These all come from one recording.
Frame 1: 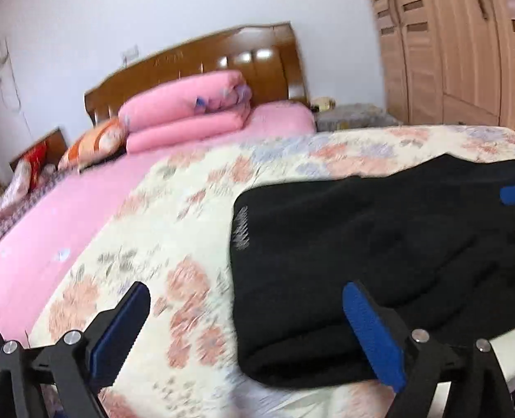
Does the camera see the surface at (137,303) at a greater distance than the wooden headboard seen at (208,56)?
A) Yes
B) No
B) No

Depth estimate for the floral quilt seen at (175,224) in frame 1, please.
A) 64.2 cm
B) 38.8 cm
B) 38.8 cm

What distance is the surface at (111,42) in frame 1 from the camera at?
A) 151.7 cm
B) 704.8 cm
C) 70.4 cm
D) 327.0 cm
A) 151.7 cm

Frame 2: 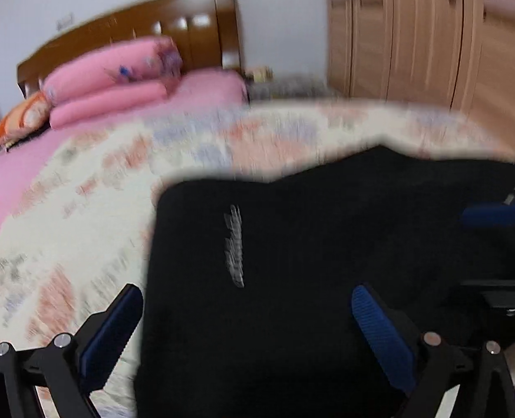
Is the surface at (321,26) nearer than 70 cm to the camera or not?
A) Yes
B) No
B) No

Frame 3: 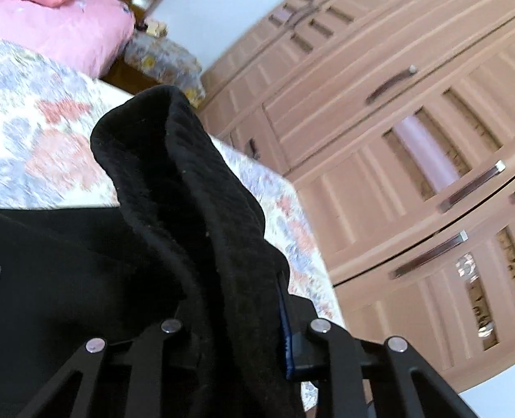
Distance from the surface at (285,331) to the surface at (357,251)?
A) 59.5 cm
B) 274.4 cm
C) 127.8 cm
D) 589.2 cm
A) 59.5 cm

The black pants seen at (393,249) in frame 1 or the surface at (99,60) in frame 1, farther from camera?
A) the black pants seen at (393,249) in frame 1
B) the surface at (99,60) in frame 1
B) the surface at (99,60) in frame 1

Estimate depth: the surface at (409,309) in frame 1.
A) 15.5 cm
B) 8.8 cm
A) 15.5 cm

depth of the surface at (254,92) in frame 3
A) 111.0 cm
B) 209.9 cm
A) 111.0 cm

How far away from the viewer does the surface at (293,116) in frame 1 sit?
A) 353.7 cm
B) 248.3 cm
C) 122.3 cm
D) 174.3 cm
C) 122.3 cm

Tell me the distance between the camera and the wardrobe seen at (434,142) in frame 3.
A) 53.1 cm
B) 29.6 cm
A) 53.1 cm

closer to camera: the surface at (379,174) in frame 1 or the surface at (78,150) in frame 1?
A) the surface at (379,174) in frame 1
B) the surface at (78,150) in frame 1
A) the surface at (379,174) in frame 1

